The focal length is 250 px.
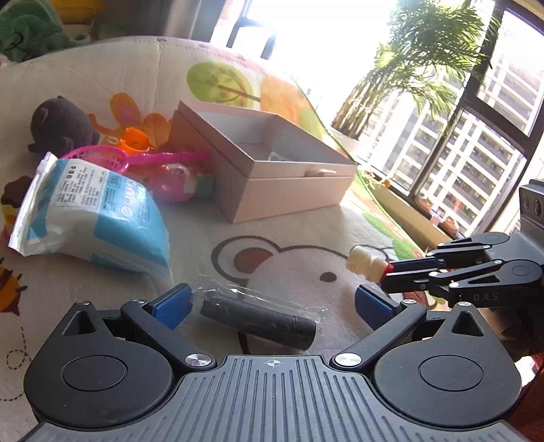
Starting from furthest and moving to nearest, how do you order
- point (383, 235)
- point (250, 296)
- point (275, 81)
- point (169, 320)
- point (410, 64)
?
point (410, 64) → point (275, 81) → point (383, 235) → point (250, 296) → point (169, 320)

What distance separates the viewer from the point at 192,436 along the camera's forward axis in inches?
1.37

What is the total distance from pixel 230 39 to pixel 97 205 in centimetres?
340.5

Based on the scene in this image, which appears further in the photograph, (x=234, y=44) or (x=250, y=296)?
(x=234, y=44)

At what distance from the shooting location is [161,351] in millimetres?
66

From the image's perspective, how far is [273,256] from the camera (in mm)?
235

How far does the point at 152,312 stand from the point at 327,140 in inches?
27.04

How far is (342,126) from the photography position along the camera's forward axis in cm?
172.6

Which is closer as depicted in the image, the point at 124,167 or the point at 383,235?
the point at 124,167

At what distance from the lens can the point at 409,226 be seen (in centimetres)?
178.1

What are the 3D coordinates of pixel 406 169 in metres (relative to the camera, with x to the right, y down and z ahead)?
(1.102, -0.448, 1.851)

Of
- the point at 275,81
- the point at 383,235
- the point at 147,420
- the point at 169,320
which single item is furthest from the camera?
the point at 275,81

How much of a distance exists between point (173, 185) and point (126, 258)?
0.297ft

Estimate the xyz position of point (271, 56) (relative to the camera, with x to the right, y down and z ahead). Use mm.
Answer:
(-12, -1825, 2336)

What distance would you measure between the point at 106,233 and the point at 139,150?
154 millimetres

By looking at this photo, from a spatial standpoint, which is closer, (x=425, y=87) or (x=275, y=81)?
(x=275, y=81)

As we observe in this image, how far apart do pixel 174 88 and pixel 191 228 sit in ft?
0.976

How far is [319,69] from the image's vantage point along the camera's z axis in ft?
7.076

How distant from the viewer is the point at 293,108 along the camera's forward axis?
24.00 inches

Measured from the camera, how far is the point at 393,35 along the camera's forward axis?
1.249 m

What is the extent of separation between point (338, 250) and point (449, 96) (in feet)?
6.223

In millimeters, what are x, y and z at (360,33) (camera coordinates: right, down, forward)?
(807, -1758, 1750)

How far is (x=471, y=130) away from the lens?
136.6 centimetres
